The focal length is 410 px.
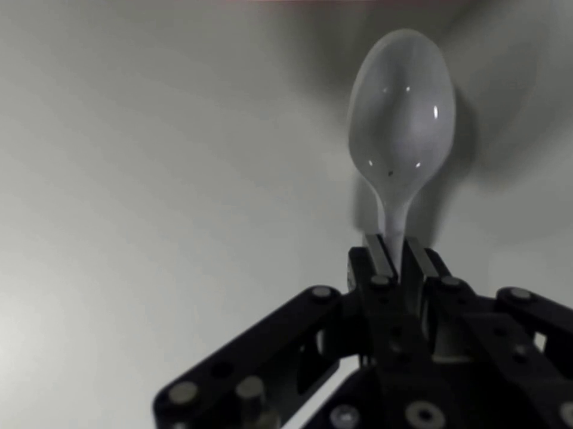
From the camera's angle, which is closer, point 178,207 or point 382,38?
point 382,38

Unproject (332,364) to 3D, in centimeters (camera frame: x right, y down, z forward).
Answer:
(1.4, 4.5, 12.0)

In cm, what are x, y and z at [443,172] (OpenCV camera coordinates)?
(6.2, -1.7, 15.8)

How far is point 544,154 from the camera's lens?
0.146 m

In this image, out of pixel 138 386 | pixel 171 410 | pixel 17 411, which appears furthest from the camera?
pixel 17 411

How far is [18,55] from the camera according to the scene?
0.200 m

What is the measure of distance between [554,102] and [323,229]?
0.100m

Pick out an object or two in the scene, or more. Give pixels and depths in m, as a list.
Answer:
- spoon (403, 114): 0.150 m

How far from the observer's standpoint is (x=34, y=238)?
0.225 m

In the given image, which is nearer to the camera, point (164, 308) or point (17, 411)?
point (164, 308)

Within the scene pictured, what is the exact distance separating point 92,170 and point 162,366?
0.108 metres

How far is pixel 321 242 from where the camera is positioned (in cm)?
18.0

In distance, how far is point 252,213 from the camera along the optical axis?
0.185m

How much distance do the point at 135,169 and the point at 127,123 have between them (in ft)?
0.070

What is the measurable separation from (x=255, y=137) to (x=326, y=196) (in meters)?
0.039

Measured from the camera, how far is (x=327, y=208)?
175mm

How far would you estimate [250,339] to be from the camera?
0.329 feet

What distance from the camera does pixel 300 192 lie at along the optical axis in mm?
177
